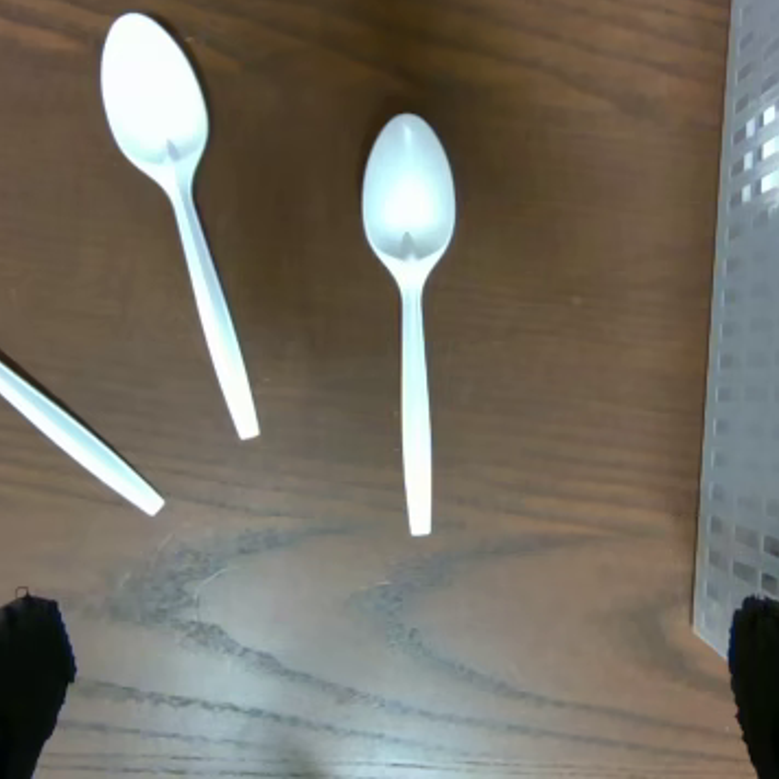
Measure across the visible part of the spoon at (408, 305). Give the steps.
Physical size ~ 16.2 cm
Edge pixels: (408, 114), (408, 515)
Size in the image = 515 - 114 = 401 px
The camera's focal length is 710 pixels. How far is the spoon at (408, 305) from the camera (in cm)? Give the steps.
Distance = focal length * physical size / size in the image = 710 * 16.2 / 401 = 28.7 cm
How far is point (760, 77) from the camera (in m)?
0.284
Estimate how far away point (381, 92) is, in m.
0.296
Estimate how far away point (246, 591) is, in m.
0.289
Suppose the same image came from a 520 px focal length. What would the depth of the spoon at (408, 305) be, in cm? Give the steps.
Distance = focal length * physical size / size in the image = 520 * 16.2 / 401 = 21.0 cm
